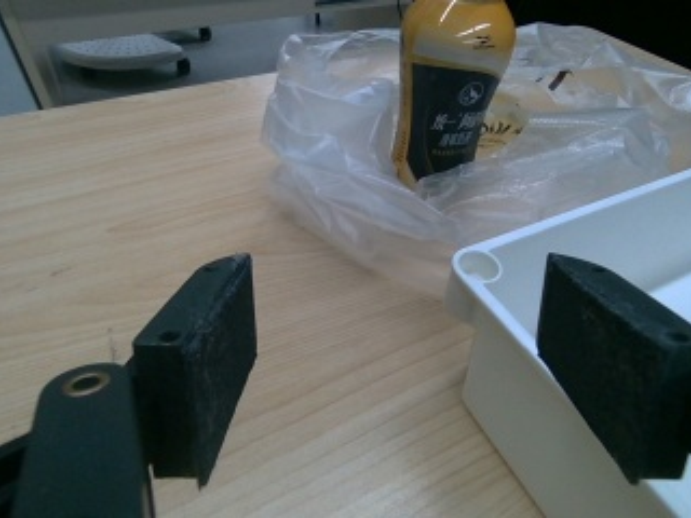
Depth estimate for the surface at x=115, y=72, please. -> 176.6cm
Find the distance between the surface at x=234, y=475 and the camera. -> 19.5cm
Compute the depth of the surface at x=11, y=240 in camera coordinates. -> 28.7cm
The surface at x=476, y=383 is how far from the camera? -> 20.3cm
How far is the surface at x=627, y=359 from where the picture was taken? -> 7.4cm
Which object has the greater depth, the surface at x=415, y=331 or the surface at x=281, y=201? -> The surface at x=281, y=201
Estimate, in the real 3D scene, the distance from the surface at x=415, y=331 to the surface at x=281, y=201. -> 12.7cm
